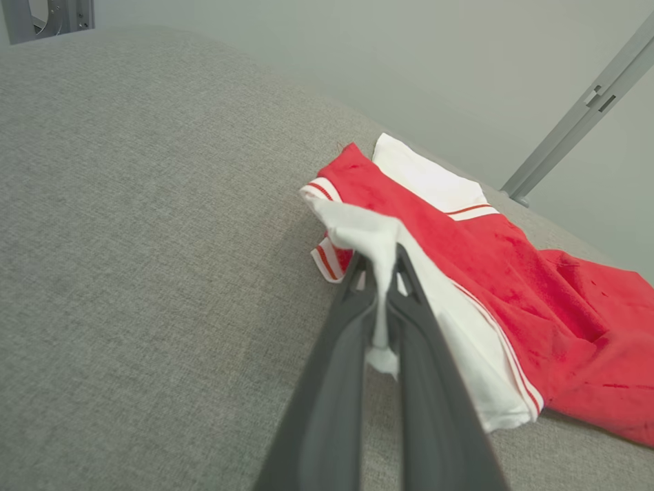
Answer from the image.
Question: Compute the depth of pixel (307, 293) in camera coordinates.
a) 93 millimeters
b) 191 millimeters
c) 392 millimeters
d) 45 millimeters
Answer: b

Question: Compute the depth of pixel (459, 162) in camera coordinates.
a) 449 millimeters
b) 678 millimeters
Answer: b

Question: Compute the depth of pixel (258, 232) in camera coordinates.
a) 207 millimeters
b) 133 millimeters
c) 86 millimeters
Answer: a

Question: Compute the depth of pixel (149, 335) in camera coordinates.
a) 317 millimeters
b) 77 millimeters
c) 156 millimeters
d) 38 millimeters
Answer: c

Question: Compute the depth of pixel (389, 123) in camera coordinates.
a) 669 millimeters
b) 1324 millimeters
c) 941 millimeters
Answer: a

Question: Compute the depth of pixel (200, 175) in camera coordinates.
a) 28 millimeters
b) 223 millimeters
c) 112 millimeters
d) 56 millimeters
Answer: b

